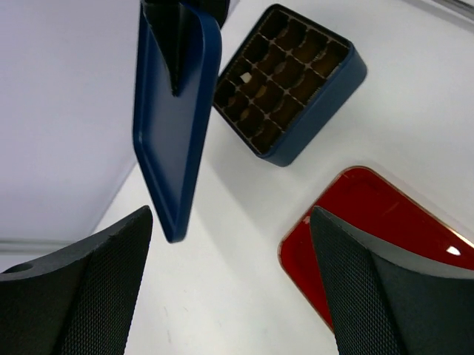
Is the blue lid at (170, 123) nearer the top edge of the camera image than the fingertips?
yes
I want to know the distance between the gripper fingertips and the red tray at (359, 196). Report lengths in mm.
255 mm
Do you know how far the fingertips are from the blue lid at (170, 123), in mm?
146 mm
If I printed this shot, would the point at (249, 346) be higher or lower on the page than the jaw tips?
lower
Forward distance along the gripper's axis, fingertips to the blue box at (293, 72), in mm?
295 mm
